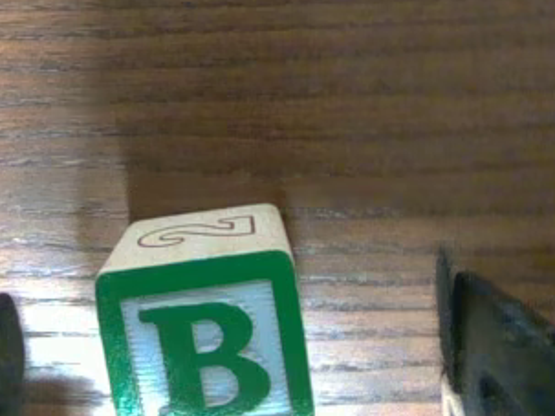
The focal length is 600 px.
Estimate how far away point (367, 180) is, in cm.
11.7
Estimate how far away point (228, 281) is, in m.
0.09
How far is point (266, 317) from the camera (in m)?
0.09
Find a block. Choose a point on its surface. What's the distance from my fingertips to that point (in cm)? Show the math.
Where the fingertips would meet: pixel (220, 342), depth ≈ 9.5 cm
Block: pixel (196, 279), depth ≈ 8.9 cm
Ahead = object depth - fingertip depth = 8.9 - 9.5 = -0.6 cm
Right of the fingertips ≈ -0.3 cm
Down from the fingertips ≈ -1.2 cm
Total distance = √(ahead² + right² + down²) = √((-0.6)² + (-0.3)² + (-1.2)²) = 1.4 cm
